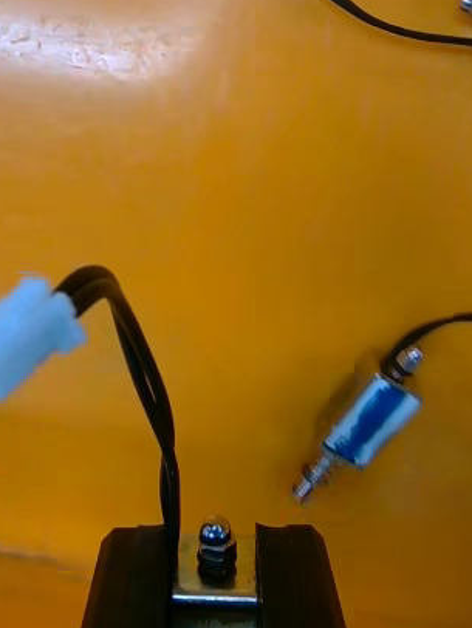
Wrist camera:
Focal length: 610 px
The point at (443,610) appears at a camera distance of 21.0 cm.
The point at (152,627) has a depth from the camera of 8.3 cm.
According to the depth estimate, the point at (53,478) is 19.7 cm from the camera.
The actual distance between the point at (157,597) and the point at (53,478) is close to 12.0 cm.
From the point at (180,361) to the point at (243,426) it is 2.8 cm.
